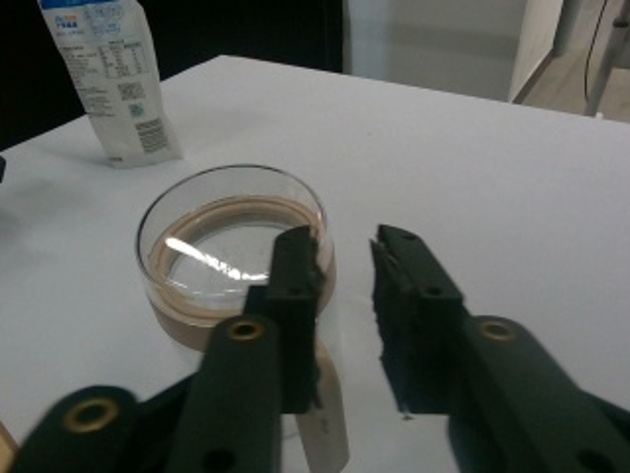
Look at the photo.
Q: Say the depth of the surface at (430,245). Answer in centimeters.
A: It's 30.5 cm away.
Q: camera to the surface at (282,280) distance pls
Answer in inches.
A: I'd estimate 3.3 in.
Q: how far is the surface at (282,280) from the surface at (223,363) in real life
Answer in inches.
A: About 1.0 in.
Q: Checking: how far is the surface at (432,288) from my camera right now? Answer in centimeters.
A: It's about 7.9 cm away.
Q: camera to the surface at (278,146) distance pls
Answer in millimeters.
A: 433 mm.
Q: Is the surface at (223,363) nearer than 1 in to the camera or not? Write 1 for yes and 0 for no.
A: 0
